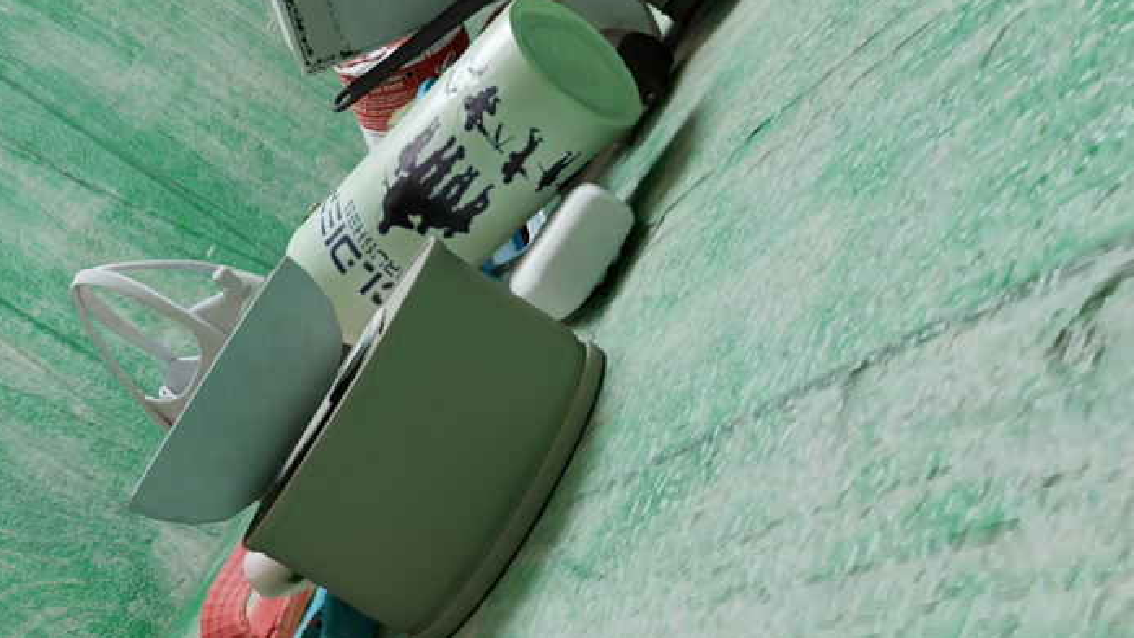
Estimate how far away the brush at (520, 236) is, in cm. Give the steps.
Edge pixels: (403, 108), (523, 254)
Real size across the line of sight ≈ 10.0 cm
Size in the image = √((523 − 403)² + (254 − 108)²) = 189 px
Focal length ≈ 1490 px
Distance from the camera = focal length × real size / size in the image = 1490 × 10.0 / 189 = 78.8 cm
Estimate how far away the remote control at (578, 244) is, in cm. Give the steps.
Edge pixels: (614, 194), (534, 306)
Real size across the line of sight ≈ 5.9 cm
Size in the image = √((614 − 534)² + (306 − 194)²) = 138 px
Distance from the camera = focal length × real size / size in the image = 1490 × 5.9 / 138 = 63.7 cm
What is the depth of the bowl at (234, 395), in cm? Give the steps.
Edge pixels: (311, 277), (162, 521)
Real size across the line of sight ≈ 10.4 cm
Size in the image = √((311 − 162)² + (521 − 277)²) = 286 px
Distance from the camera = focal length × real size / size in the image = 1490 × 10.4 / 286 = 54.2 cm
